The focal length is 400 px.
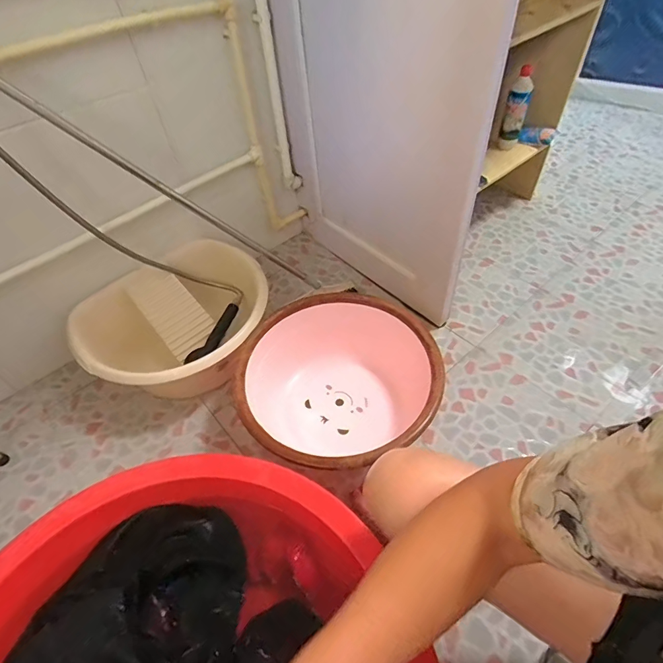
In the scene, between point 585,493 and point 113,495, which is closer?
point 585,493

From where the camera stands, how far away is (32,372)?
1.043 meters

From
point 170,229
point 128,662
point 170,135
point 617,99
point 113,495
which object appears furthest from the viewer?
point 617,99

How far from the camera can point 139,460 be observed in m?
0.867

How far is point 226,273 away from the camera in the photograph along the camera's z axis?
3.552 feet

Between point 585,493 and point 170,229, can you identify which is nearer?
point 585,493

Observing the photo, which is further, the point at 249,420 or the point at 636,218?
the point at 636,218

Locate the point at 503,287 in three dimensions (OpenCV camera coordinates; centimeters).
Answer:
(49.0, -12.5, 114.5)

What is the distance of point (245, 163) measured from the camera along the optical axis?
3.443 ft

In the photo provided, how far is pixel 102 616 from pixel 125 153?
2.777 feet

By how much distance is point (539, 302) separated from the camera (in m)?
1.098

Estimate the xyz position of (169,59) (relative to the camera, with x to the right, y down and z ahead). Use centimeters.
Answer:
(-33.3, -56.0, 82.7)

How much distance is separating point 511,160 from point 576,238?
1.067 ft

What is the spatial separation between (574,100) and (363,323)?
189.1 cm

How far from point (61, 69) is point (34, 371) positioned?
0.721m

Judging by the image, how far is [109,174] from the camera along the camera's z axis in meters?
0.886

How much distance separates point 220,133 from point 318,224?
38.5 cm

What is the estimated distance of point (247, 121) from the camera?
99.1 cm

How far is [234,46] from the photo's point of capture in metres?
0.877

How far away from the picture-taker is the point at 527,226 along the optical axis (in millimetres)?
1340

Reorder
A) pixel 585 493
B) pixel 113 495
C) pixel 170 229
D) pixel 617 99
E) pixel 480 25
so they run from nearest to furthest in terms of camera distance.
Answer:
pixel 585 493
pixel 480 25
pixel 113 495
pixel 170 229
pixel 617 99

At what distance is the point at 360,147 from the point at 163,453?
0.860 metres

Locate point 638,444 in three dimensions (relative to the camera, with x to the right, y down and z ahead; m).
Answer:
(0.163, 0.060, 0.214)
